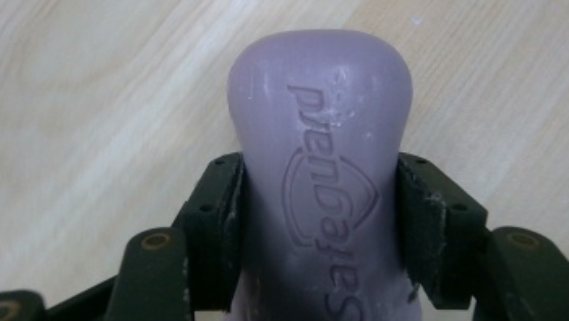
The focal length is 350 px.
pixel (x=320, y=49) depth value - 3.2 inches
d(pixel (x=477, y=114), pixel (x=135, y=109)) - 4.9 inches
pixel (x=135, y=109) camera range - 4.7 inches
